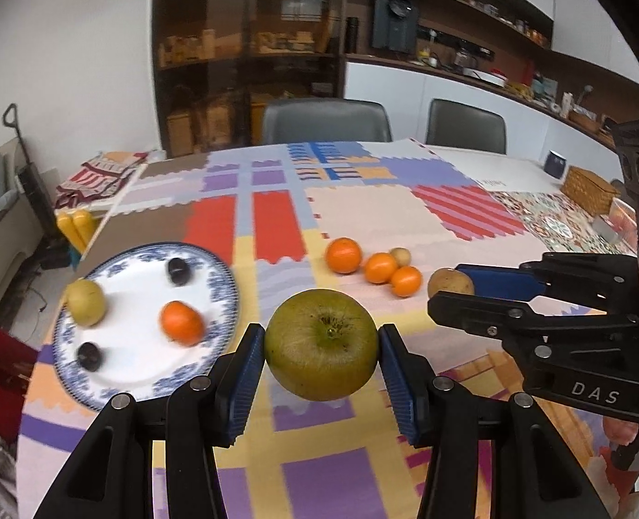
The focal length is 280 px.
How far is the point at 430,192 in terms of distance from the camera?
0.486 meters

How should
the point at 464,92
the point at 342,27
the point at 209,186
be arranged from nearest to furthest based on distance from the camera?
the point at 209,186, the point at 342,27, the point at 464,92

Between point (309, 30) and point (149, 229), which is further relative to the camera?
point (309, 30)

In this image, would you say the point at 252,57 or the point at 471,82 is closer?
the point at 252,57

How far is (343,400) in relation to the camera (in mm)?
199

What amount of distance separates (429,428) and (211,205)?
0.423 metres

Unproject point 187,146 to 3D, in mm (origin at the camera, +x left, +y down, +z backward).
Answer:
(643, -549, -1193)

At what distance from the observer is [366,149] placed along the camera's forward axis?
650mm

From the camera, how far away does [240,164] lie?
1.799ft

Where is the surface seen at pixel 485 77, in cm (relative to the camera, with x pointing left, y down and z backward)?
(-86.9, -95.6, -106.3)

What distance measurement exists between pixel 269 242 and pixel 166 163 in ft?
1.375

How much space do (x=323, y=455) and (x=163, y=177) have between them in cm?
56.1

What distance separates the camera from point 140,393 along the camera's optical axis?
0.172m

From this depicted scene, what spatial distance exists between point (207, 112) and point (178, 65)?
0.291 metres

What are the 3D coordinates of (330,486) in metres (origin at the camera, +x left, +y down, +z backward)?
(-0.007, 0.154, -0.146)

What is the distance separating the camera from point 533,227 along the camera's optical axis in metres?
0.429

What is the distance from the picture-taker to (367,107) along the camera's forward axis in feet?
2.359

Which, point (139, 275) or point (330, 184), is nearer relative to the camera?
point (139, 275)

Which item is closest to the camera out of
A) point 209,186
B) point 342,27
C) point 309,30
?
point 209,186

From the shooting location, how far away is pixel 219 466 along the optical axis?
15.0 centimetres

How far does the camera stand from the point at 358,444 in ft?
0.559

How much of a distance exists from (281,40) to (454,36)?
1108 mm

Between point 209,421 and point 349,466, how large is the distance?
0.144 meters
